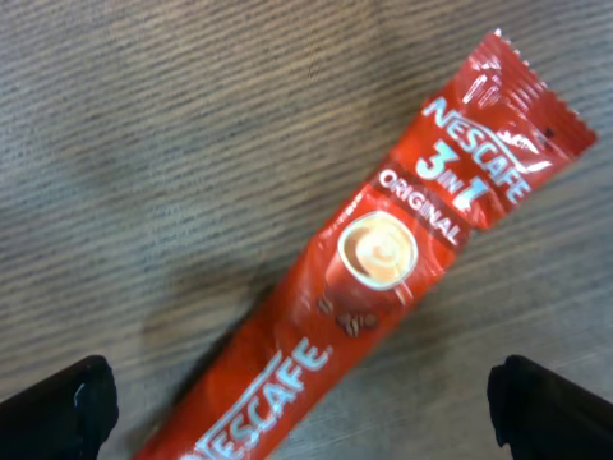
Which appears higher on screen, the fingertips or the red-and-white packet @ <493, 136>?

the red-and-white packet @ <493, 136>

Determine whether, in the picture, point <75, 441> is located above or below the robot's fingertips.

below

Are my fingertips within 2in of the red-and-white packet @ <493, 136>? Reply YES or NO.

NO

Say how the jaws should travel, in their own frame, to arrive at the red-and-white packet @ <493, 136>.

1.6in right, 2.1in up, 0.6in forward

